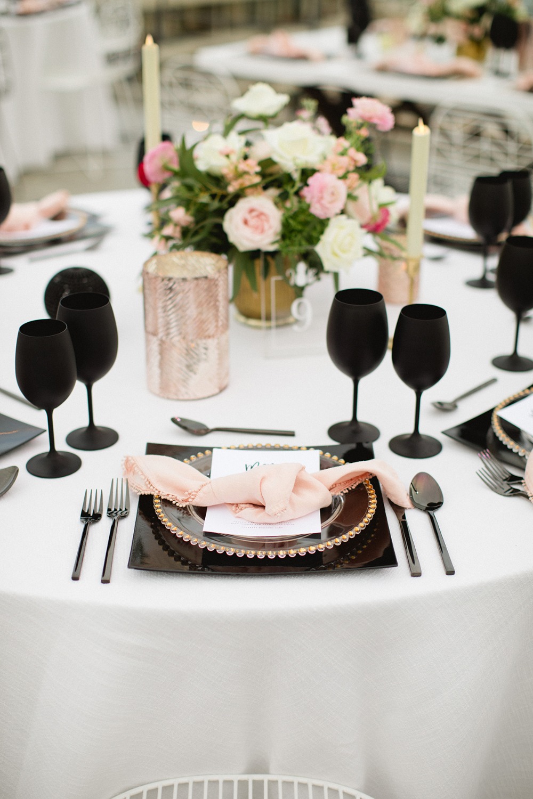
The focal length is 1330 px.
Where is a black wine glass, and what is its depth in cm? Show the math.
Pixel: (47, 384)
Endpoints: (41, 319), (55, 475)
Apparent size = √((55 − 41)² + (475 − 319)²) = 157 px
Physical size ≈ 20.8 cm
Depth = focal length × physical size ÷ apparent size = 1330 × 20.8 ÷ 157 = 176.2 cm
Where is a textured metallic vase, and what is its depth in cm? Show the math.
Pixel: (187, 325)
Endpoints: (185, 253), (187, 399)
Apparent size = √((187 − 185)² + (399 − 253)²) = 146 px
Physical size ≈ 22.3 cm
Depth = focal length × physical size ÷ apparent size = 1330 × 22.3 ÷ 146 = 203.1 cm
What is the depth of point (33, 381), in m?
1.75
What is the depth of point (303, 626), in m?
1.61
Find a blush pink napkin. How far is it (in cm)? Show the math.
Pixel: (258, 486)
Endpoints: (131, 483), (404, 490)
Apparent size = √((404 − 131)² + (490 − 483)²) = 273 px
Physical size ≈ 35.4 cm
Depth = focal length × physical size ÷ apparent size = 1330 × 35.4 ÷ 273 = 172.5 cm
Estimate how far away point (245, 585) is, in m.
1.64
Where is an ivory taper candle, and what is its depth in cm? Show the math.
Pixel: (418, 189)
Endpoints: (413, 257), (421, 121)
Apparent size = √((421 − 413)² + (257 − 121)²) = 136 px
Physical size ≈ 22.3 cm
Depth = focal length × physical size ÷ apparent size = 1330 × 22.3 ÷ 136 = 218.1 cm
